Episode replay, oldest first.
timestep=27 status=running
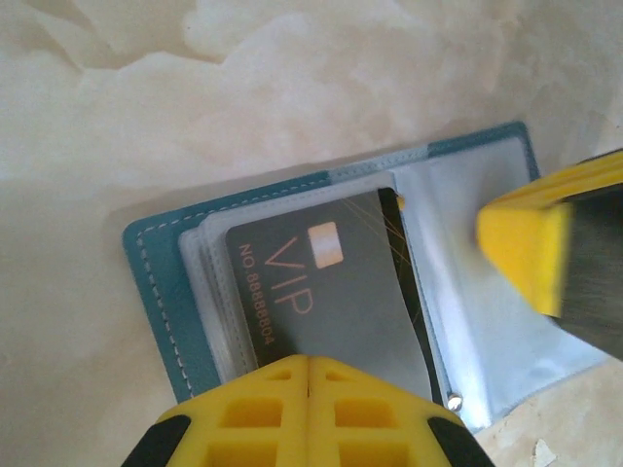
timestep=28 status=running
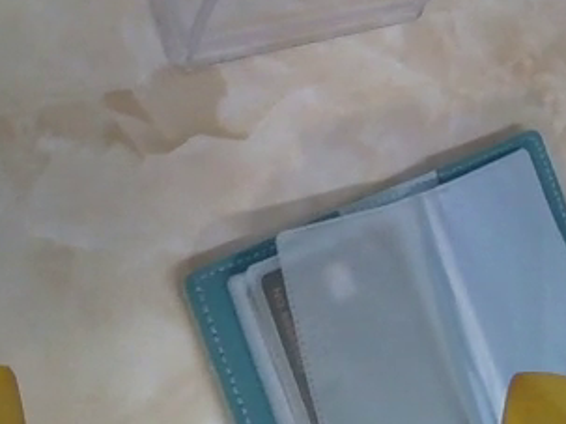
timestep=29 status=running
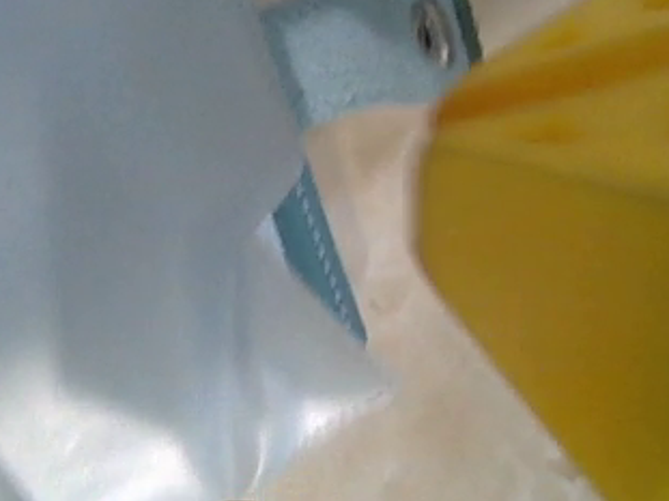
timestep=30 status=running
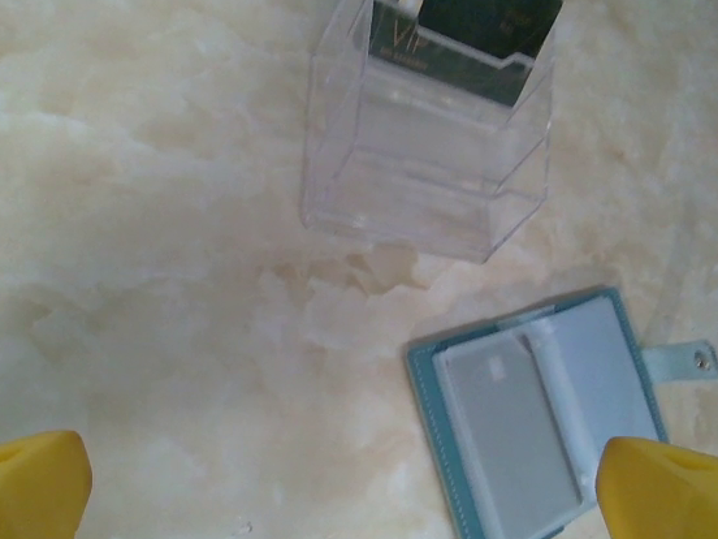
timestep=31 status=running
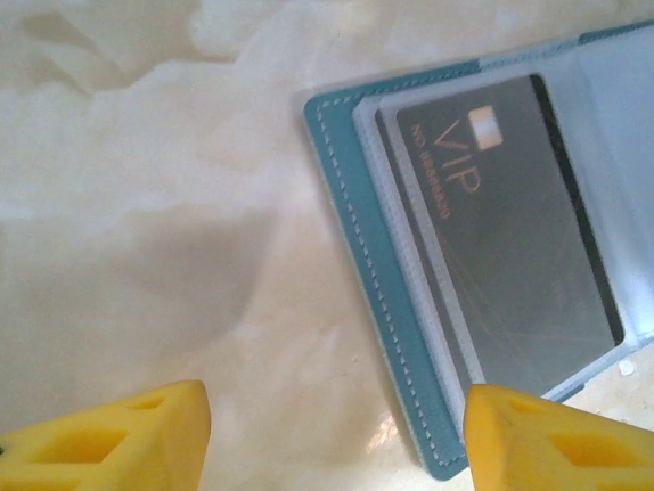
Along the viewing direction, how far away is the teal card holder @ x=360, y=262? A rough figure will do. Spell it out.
eleven centimetres
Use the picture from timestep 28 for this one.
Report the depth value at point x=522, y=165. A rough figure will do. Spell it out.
twenty-eight centimetres
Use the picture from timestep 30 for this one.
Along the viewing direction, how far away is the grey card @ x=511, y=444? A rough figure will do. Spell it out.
twenty-four centimetres
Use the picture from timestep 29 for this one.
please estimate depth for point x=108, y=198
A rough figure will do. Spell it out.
eleven centimetres
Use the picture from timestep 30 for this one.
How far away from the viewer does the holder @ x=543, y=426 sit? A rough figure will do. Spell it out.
twenty-five centimetres
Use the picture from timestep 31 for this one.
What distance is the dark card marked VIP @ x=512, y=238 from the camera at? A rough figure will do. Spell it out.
twelve centimetres
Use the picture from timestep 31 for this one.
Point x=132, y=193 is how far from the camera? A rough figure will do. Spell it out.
ten centimetres
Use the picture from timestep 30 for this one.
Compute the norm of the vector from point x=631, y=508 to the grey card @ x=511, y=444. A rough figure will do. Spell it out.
sixteen centimetres
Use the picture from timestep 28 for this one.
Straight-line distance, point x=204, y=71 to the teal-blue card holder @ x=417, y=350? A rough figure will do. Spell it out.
eleven centimetres
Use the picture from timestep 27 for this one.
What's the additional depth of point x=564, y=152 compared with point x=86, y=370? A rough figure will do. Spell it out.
nine centimetres
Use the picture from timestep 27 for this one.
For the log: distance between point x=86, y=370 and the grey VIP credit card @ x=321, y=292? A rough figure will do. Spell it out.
six centimetres
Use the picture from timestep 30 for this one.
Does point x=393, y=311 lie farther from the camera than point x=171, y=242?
yep
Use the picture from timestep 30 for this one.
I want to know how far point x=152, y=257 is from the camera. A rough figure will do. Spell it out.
twenty centimetres
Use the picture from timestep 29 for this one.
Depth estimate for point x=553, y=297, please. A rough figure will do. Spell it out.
seven centimetres
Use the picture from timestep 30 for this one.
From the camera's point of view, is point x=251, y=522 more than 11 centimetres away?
yep
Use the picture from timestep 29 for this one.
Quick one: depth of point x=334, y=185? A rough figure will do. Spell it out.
fifteen centimetres
